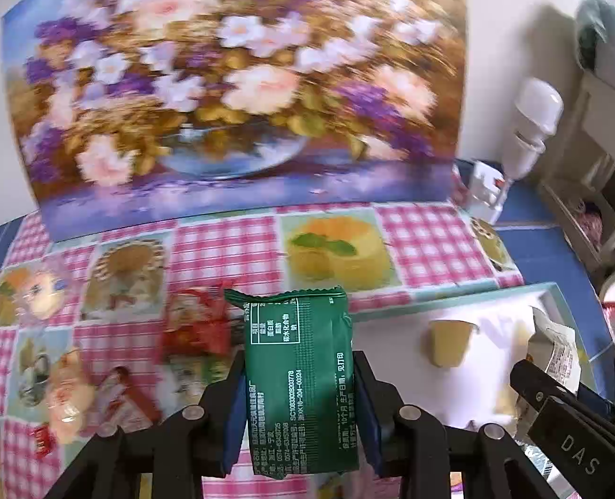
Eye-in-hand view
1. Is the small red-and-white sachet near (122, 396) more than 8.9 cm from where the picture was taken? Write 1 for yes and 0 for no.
1
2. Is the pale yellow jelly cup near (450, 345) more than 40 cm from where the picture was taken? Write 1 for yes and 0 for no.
0
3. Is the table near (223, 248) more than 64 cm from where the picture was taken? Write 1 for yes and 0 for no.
0
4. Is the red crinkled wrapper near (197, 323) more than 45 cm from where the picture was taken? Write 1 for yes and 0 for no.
0
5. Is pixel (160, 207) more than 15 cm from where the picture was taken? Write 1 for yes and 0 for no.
1
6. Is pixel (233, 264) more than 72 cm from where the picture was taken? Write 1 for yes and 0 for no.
0
